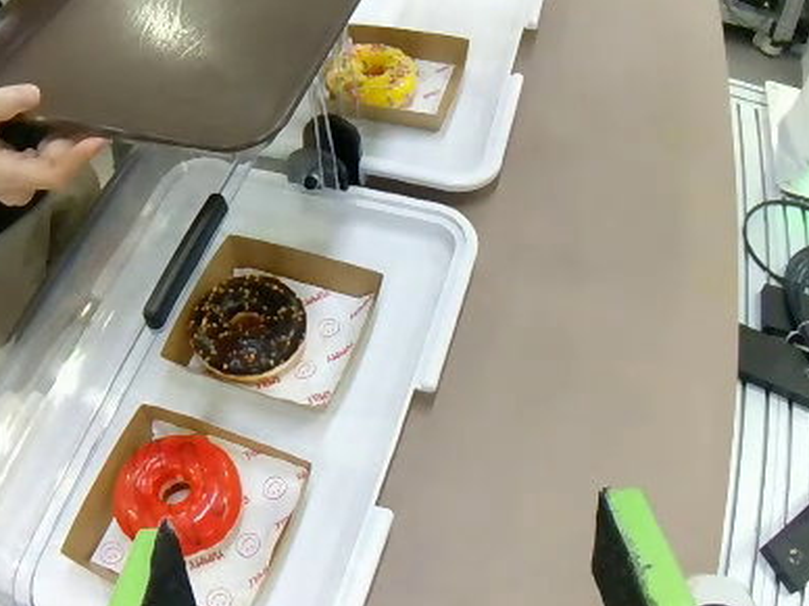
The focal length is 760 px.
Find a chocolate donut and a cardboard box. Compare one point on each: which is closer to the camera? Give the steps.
Chocolate donut: pixel (247, 325), depth ≈ 59.3 cm
Cardboard box: pixel (94, 517), depth ≈ 51.3 cm
Compare the depths: 51.3 < 59.3
Answer: cardboard box
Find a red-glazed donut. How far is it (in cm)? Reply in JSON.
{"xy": [172, 465], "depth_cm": 52.1}
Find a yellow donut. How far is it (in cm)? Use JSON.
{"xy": [372, 73], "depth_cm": 76.4}
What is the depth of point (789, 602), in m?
0.578
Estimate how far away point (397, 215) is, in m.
0.657
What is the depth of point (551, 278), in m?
0.636
